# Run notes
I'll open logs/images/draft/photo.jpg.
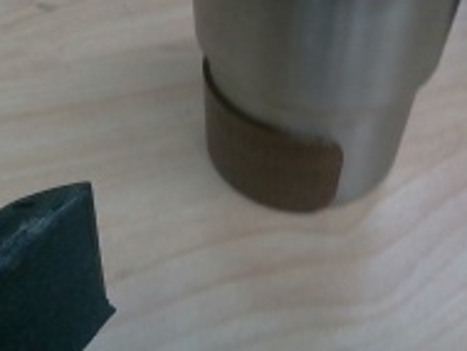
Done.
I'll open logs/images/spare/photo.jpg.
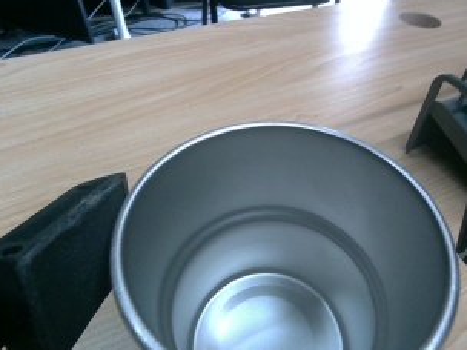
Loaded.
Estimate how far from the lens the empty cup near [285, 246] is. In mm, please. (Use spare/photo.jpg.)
around 123 millimeters
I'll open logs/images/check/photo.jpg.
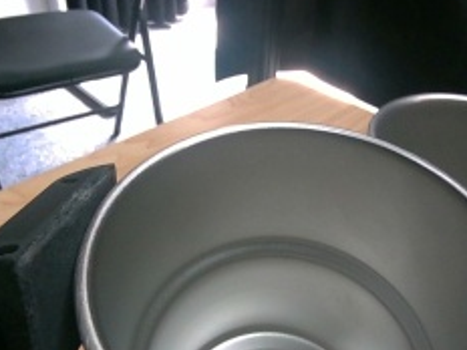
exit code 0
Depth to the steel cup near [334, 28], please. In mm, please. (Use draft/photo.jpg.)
around 118 millimeters
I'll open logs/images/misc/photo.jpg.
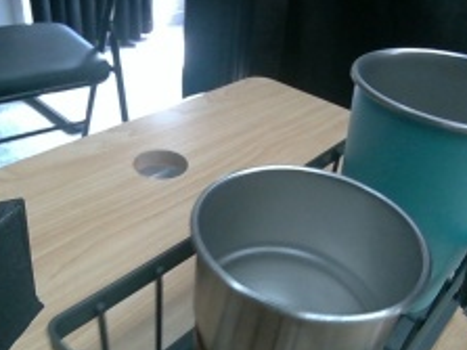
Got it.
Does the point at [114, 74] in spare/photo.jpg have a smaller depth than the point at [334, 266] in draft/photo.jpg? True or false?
false
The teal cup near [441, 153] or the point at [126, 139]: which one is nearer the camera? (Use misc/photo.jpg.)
the teal cup near [441, 153]
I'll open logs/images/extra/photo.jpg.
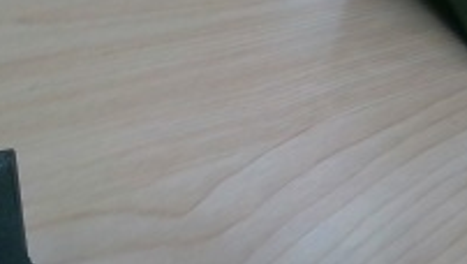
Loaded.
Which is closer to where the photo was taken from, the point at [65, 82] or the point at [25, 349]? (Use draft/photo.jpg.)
the point at [25, 349]
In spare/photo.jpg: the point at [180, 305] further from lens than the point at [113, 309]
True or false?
false
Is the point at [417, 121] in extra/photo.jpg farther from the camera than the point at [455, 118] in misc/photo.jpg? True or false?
false
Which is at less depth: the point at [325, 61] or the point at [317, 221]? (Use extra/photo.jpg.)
the point at [317, 221]
